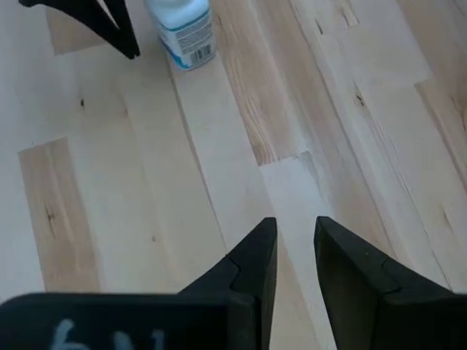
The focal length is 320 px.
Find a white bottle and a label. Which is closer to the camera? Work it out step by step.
White bottle: at (180, 16), depth ≈ 21.0 cm
Label: at (189, 42), depth ≈ 23.3 cm
Compare the depths: 21.0 < 23.3
Closer to the camera: white bottle
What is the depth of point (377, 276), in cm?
6.6
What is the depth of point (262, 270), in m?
0.07
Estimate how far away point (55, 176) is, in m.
0.24
